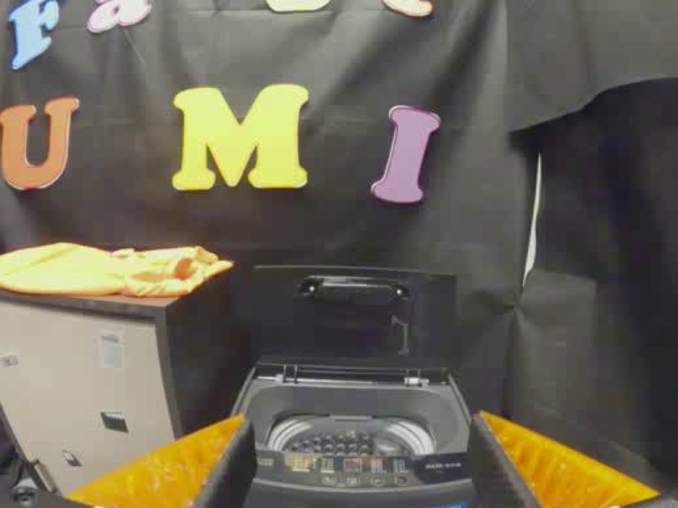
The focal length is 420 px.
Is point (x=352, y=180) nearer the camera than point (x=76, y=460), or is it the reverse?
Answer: point (x=76, y=460)
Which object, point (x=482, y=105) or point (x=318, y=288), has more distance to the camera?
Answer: point (x=482, y=105)
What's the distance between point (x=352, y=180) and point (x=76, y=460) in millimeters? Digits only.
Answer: 971
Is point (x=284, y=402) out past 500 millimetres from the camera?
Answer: Yes.
